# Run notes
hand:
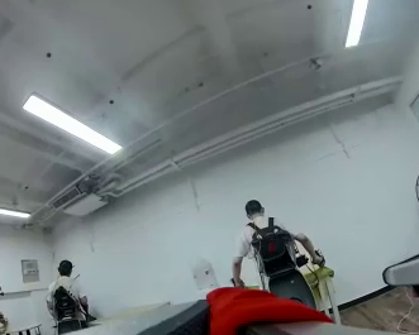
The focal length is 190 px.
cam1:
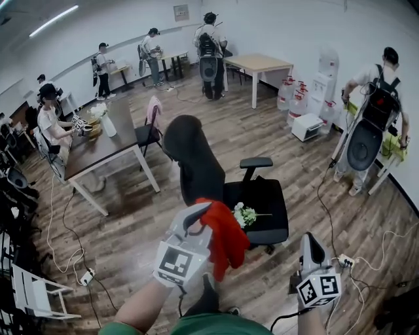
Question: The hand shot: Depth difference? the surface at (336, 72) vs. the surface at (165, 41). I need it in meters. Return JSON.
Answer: {"value_m": 0.73}

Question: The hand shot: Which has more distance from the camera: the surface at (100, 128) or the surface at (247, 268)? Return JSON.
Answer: {"value": "surface at (100, 128)"}

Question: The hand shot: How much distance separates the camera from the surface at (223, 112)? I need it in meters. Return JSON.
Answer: {"value_m": 3.71}

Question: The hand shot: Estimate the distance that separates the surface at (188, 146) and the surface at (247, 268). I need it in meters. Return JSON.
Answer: {"value_m": 2.40}

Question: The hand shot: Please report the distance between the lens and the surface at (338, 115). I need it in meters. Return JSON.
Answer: {"value_m": 3.06}

